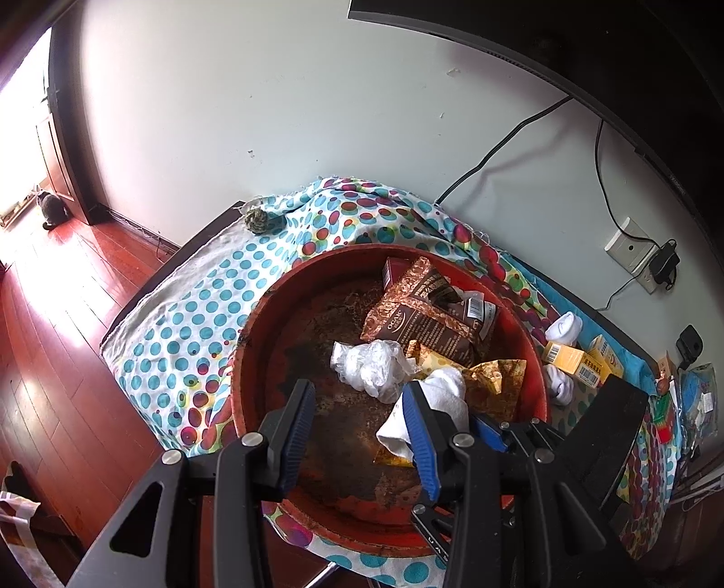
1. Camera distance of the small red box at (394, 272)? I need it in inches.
12.4
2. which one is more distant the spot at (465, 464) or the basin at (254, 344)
basin at (254, 344)
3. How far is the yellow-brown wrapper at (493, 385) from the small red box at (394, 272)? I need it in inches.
6.5
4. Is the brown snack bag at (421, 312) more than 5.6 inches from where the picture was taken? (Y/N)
Y
